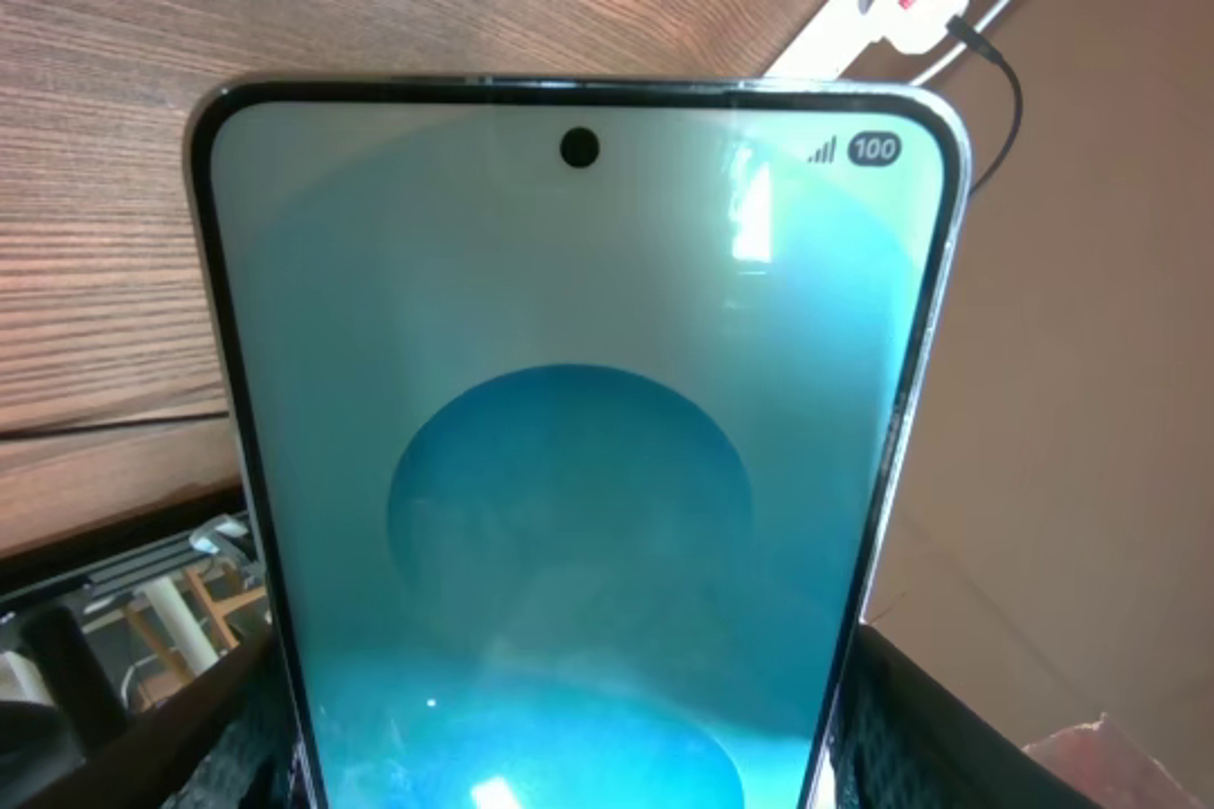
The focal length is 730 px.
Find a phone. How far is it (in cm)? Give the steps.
Position in the image: (578, 288)
Endpoints: (241, 443), (904, 443)
Span in pixels = 904 − 241 = 663 px
Physical span ≈ 7.0 cm
Distance = focal length × physical span ÷ span in pixels = 730 × 7.0 ÷ 663 = 7.7 cm
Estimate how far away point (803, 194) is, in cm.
6.6
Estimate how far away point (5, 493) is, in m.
0.319
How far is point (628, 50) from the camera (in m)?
0.349
